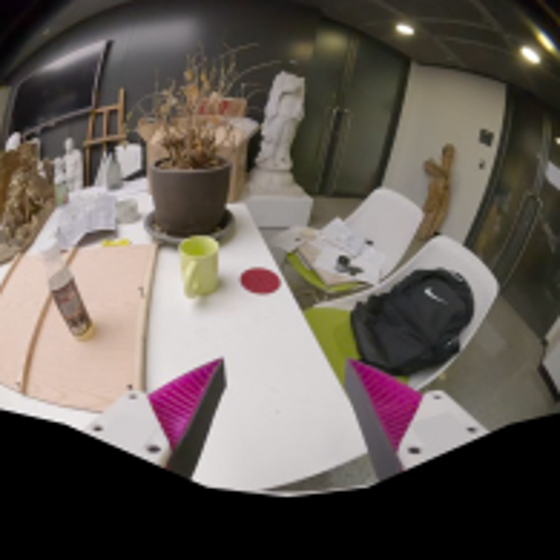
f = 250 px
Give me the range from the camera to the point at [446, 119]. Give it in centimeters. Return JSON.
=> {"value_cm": 229.9}
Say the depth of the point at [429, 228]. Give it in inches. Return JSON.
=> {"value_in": 112.2}
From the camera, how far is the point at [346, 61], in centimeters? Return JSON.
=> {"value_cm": 220.7}
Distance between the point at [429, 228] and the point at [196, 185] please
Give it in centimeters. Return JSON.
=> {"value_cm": 320.2}
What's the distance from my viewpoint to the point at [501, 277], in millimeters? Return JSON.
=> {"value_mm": 2421}
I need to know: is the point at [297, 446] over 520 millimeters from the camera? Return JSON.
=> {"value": false}
